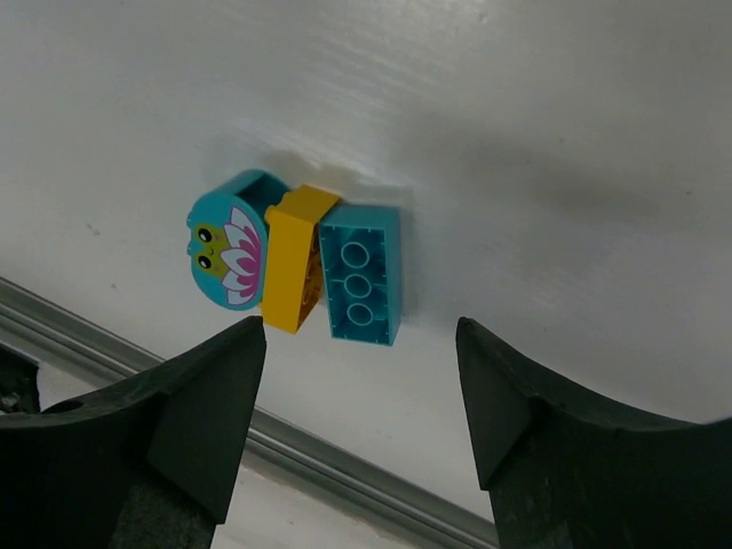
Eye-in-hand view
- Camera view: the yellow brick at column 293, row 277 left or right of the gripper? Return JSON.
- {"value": "left"}
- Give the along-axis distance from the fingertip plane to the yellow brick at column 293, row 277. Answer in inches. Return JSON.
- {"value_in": 1.8}
